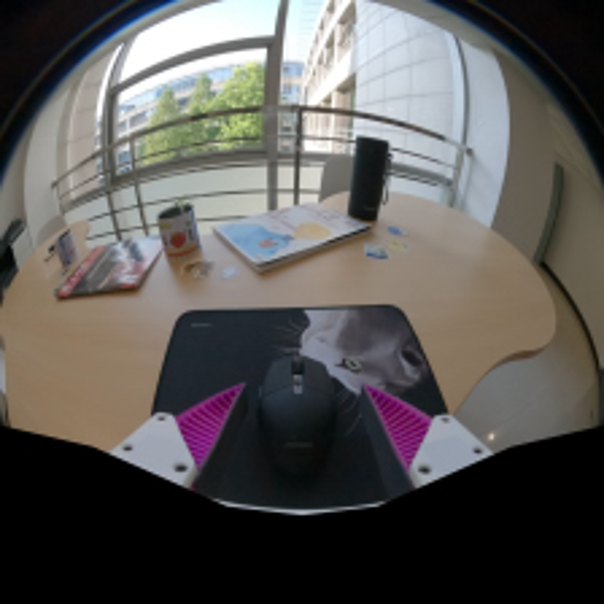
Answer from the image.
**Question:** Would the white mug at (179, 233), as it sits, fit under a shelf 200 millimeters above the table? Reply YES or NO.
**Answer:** YES

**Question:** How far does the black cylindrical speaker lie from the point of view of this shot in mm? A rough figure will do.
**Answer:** Roughly 442 millimeters

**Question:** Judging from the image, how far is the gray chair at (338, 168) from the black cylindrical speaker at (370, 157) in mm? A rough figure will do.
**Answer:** Roughly 764 millimeters

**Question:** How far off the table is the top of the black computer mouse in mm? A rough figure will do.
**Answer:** Roughly 43 millimeters

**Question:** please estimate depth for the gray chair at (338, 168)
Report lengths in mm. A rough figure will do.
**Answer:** Roughly 1102 millimeters

